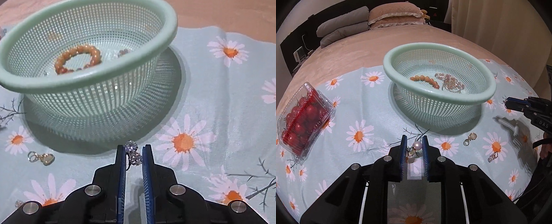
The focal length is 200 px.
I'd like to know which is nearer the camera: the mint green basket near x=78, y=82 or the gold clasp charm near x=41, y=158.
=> the mint green basket
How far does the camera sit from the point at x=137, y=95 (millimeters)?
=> 211 mm
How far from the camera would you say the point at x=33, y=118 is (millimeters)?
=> 218 mm
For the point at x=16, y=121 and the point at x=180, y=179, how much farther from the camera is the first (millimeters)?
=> 57 mm
